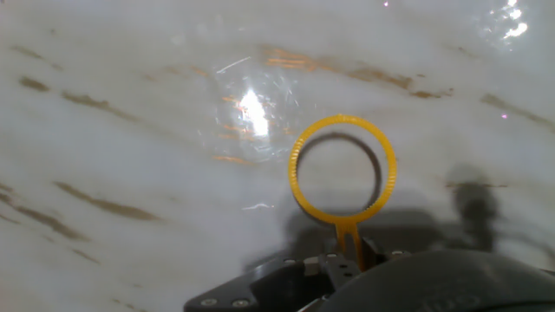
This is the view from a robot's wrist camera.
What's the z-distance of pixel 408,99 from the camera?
About 26.2 cm.
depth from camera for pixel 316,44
About 26.2 cm.
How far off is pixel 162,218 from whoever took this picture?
About 25.8 cm.
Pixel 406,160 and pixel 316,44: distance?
About 9.8 cm.
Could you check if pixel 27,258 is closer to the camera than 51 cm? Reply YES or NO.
YES.
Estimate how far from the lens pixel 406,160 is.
About 26.1 cm.
